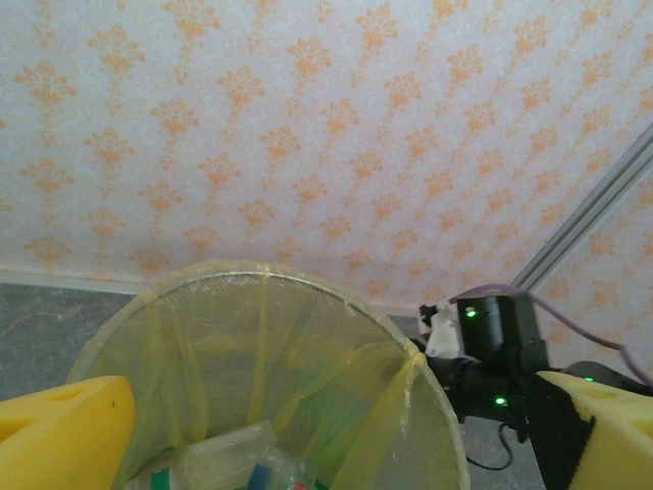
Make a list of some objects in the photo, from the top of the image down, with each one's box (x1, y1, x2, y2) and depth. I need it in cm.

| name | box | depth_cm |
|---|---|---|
| yellow plastic bag | [69, 261, 469, 490] | 37.4 |
| clear plastic bottle | [124, 421, 275, 490] | 42.8 |

